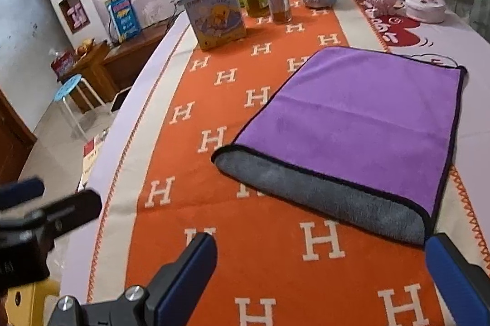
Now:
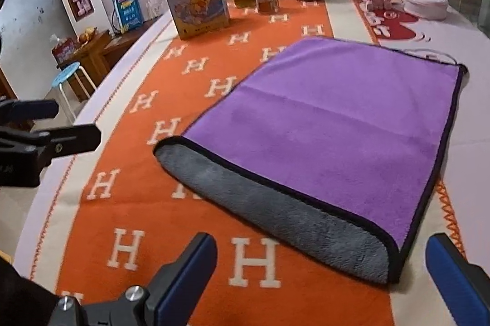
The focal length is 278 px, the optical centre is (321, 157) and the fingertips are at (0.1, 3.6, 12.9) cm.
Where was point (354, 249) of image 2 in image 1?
[399, 220]
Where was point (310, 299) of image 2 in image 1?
[369, 262]
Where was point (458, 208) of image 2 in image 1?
[469, 187]
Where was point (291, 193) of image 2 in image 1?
[345, 183]
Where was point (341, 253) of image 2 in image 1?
[389, 224]
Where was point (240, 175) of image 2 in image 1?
[300, 172]
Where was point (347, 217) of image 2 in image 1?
[391, 197]
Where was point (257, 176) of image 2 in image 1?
[314, 172]
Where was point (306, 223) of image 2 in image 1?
[360, 205]
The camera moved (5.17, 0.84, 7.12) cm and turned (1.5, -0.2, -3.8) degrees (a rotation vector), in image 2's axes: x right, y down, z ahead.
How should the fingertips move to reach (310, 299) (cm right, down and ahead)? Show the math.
In image 1: (369, 262)
Lens distortion: too large to triangulate
Estimated depth ≈ 19.7 cm
Right of the camera ≈ -0.9 cm
Down from the camera ≈ 11.2 cm
From the fingertips = (right, down, depth) − fingertips = (-0.9, 11.2, 19.7) − (0.1, 3.6, 12.9) = (-1.0, 7.6, 6.8) cm
Between the fingers? no
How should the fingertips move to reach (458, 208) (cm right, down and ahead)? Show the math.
In image 1: (469, 187)
Lens distortion: too large to triangulate
Estimated depth ≈ 23.8 cm
Right of the camera ≈ 13.0 cm
Down from the camera ≈ 4.9 cm
From the fingertips = (right, down, depth) − fingertips = (13.0, 4.9, 23.8) − (0.1, 3.6, 12.9) = (12.9, 1.3, 10.9) cm
Between the fingers? no
